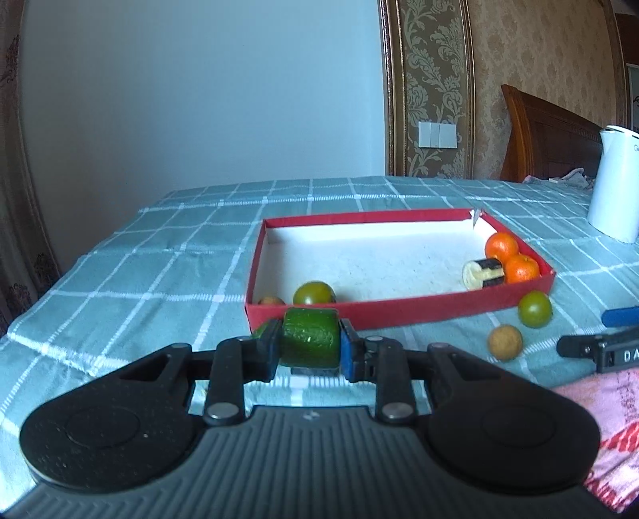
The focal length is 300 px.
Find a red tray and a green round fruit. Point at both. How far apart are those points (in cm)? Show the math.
Red tray: at (399, 310), depth ≈ 22.7 cm
Green round fruit: at (314, 294), depth ≈ 24.0 cm
Offset across the image ≈ 6.9 cm
Depth offset = 24.0 − 22.7 = 1.3 cm
Distance = √(offset across the image² + depth offset²) = √(6.9² + 1.3²) = 7.0 cm
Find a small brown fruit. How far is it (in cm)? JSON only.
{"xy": [270, 300], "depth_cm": 24.0}
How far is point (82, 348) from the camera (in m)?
0.214
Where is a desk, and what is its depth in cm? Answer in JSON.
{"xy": [160, 260], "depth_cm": 37.0}
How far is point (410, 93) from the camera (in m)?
0.826
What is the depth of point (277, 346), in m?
0.122
